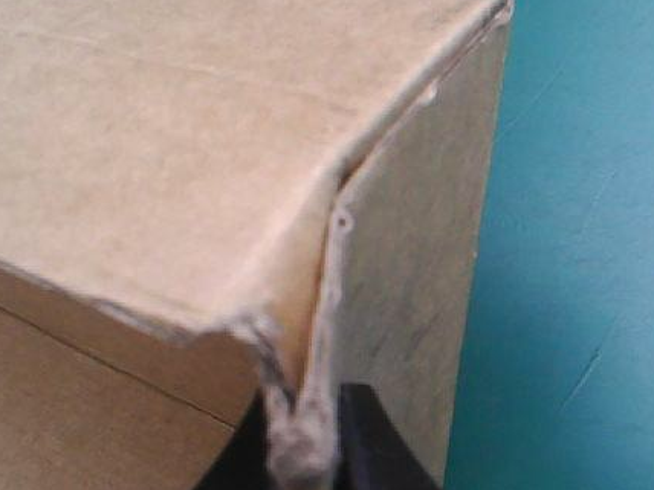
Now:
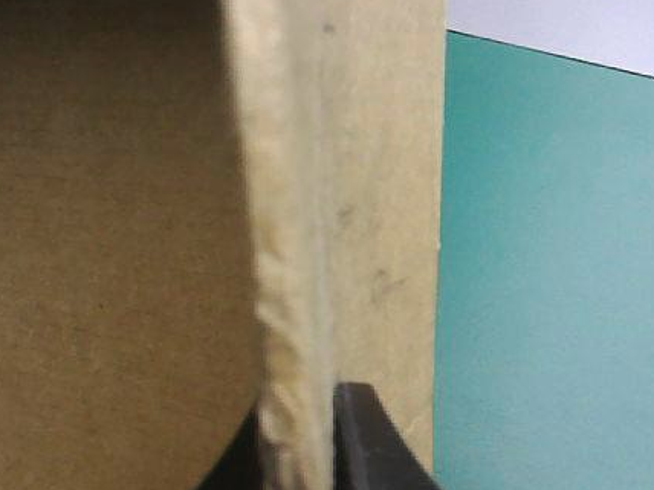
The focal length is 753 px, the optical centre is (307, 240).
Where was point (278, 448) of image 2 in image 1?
moved
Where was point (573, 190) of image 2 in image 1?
out of view
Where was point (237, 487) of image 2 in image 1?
on the gripper
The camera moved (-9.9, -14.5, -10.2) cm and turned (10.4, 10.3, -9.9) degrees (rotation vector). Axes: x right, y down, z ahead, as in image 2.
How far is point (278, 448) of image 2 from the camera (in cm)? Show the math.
Same point in image 1: it moved, so can't triangulate
Depth ~ 9.3 cm
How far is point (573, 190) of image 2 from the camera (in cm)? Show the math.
Same point in image 1: out of view, so can't triangulate
Depth ~ 49.5 cm
